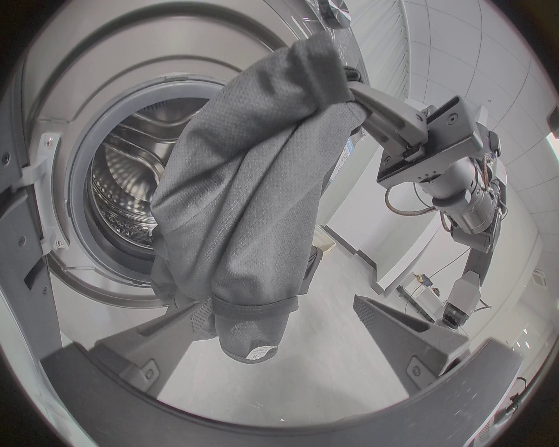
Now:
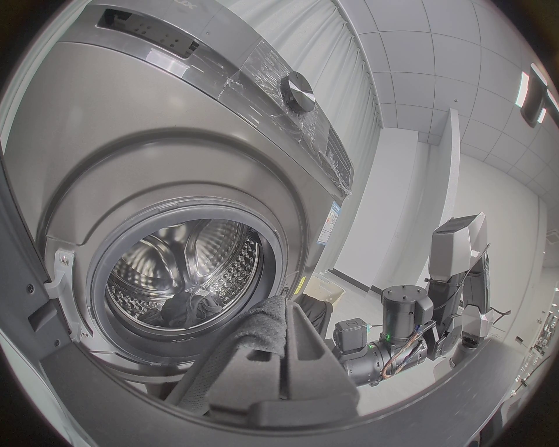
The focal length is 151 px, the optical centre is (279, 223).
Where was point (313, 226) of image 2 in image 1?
hidden
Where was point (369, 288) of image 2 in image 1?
[356, 252]
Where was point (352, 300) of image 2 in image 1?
[338, 257]
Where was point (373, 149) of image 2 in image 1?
hidden
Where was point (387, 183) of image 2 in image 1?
hidden
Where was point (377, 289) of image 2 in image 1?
[363, 254]
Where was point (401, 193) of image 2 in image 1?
hidden
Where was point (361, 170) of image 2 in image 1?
hidden
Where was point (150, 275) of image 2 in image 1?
[142, 199]
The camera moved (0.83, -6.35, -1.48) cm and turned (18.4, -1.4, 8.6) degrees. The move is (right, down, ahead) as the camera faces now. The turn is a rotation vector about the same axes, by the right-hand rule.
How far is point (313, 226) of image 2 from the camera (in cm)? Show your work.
Match in image 1: hidden, so can't triangulate
Estimated depth ~ 33.3 cm
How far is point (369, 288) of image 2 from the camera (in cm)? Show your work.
Match in image 1: (356, 252)
Lens distortion: too large to triangulate
Estimated depth ~ 206.8 cm
